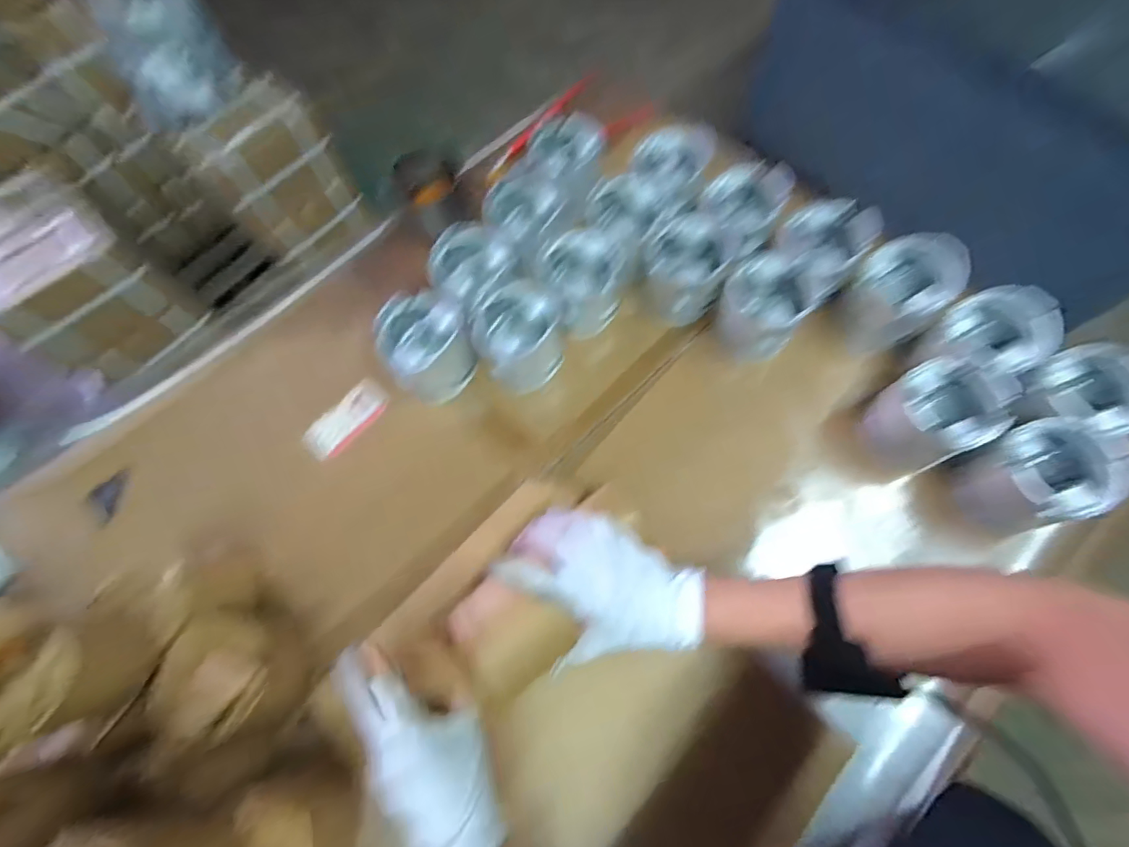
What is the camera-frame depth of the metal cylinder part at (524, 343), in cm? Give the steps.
Edge pixels: (519, 279), (518, 394)
Physical size across the view ≈ 13.6 cm
Apparent size = √((519 - 518)² + (394 - 279)²) = 115 px
Focal length ≈ 480 px
Depth = focal length · physical size / apparent size = 480 · 13.6 / 115 = 56.8 cm
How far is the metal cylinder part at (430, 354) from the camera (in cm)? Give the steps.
Edge pixels: (428, 290), (428, 403)
Physical size across the view ≈ 13.4 cm
Apparent size = 403 - 290 = 113 px
Depth = focal length · physical size / apparent size = 480 · 13.4 / 113 = 56.9 cm
